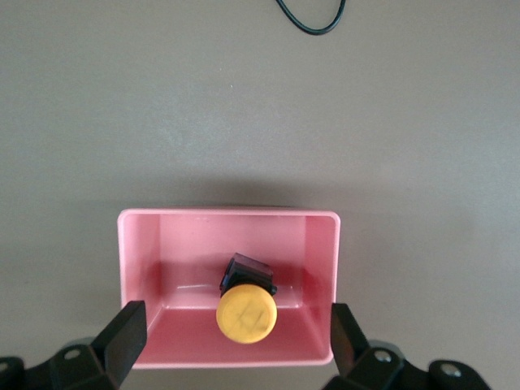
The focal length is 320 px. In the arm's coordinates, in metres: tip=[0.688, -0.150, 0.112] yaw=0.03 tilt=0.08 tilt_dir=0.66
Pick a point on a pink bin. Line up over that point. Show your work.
Pink bin: at (175, 251)
Going straight down, the gripper lands at: (240, 269)
Error right in the picture: about -0.057 m
Error up in the picture: about 0.004 m
Picture right, in the arm's axes = (cos(yaw), sin(yaw)) = (cos(0.03), sin(0.03)) = (1.000, 0.030)
Picture up, in the arm's axes = (-sin(yaw), cos(yaw)) = (-0.030, 1.000)
Move = error right * picture right + error up * picture up = -0.057 * (1.000, 0.030) + 0.004 * (-0.030, 1.000) = (-0.057, 0.002) m
Target = tip + move = (0.688, -0.150) + (-0.057, 0.002) = (0.631, -0.148) m
Distance to move = sqrt((-0.057)^2 + 0.002^2) = 0.057 m
Lined up before moving (within 0.02 m)? 0.057 >= 0.02, so no
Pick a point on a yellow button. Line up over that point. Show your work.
Yellow button: at (246, 310)
Going straight down, the gripper lands at: (240, 269)
Error right in the picture: about 0.004 m
Error up in the picture: about -0.016 m
Picture right, in the arm's axes = (cos(yaw), sin(yaw)) = (cos(0.03), sin(0.03)) = (1.000, 0.030)
Picture up, in the arm's axes = (-sin(yaw), cos(yaw)) = (-0.030, 1.000)
Move = error right * picture right + error up * picture up = 0.004 * (1.000, 0.030) + (-0.016) * (-0.030, 1.000) = (0.004, -0.016) m
Target = tip + move = (0.688, -0.150) + (0.004, -0.016) = (0.692, -0.166) m
Distance to move = sqrt(0.004^2 + (-0.016)^2) = 0.016 m
Lined up before moving (within 0.02 m)? 0.016 < 0.02, so yes
